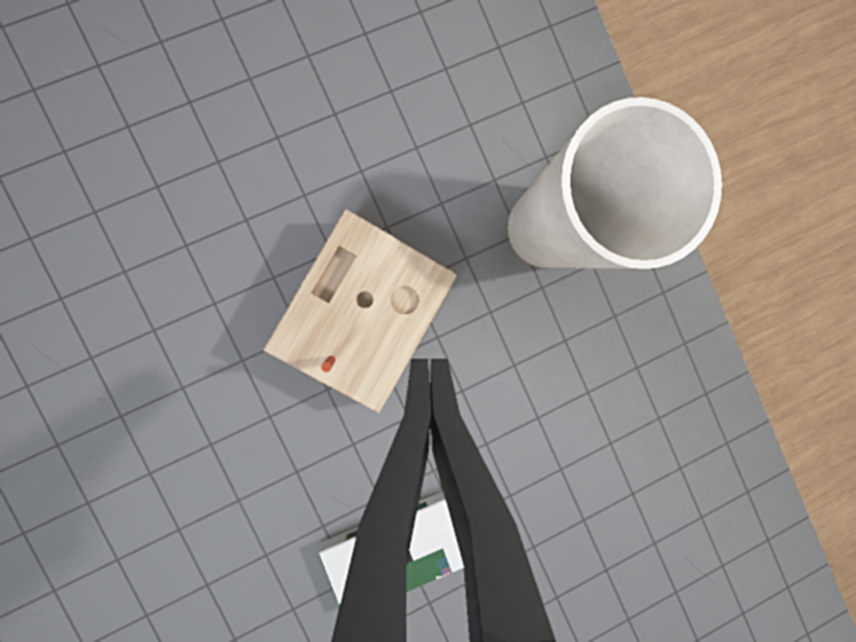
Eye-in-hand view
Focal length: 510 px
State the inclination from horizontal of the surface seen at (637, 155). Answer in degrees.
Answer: Approximately 85 degrees
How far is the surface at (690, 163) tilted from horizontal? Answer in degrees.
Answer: Approximately 85 degrees
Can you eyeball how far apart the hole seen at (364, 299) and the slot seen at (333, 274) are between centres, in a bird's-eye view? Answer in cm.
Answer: Approximately 2 cm
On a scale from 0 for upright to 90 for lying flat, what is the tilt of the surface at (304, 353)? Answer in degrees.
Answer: Approximately 90 degrees
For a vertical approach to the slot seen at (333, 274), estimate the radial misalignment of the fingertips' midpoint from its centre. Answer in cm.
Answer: Approximately 5 cm
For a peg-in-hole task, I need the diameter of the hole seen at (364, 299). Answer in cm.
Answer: Approximately 1 cm
